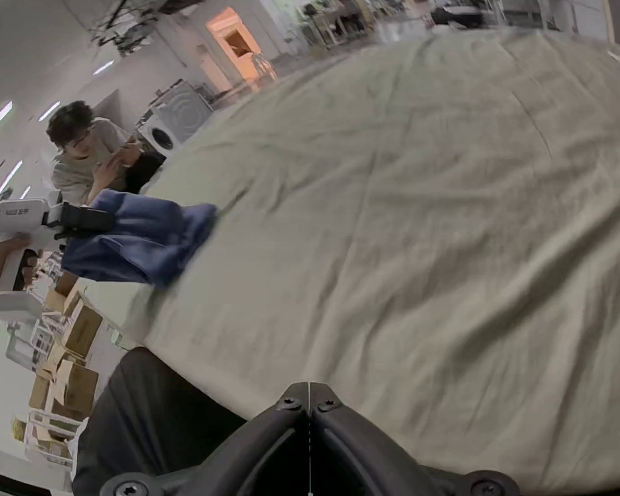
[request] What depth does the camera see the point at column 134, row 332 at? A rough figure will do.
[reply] 33 centimetres
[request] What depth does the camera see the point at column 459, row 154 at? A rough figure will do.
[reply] 23 centimetres
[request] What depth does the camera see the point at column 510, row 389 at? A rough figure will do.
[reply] 10 centimetres
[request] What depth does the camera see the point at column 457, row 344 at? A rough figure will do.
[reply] 14 centimetres
